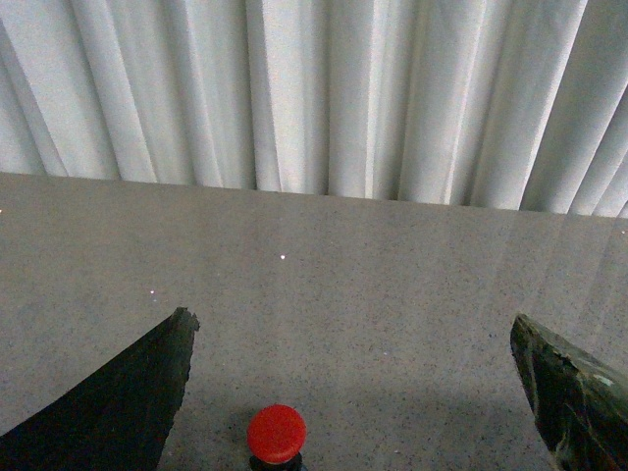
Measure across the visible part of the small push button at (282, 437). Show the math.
Actual size: about 3.7 cm
Opposite edges: (246, 437), (305, 437)
Size in pixels = 305 - 246 = 59 px
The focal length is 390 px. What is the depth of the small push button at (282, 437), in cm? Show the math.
Distance = focal length * actual size / size in pixels = 390 * 3.7 / 59 = 24.5 cm
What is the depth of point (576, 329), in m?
0.428
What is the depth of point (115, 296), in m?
0.477
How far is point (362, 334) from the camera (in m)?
0.425
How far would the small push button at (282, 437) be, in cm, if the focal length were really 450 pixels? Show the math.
Distance = focal length * actual size / size in pixels = 450 * 3.7 / 59 = 28.2 cm
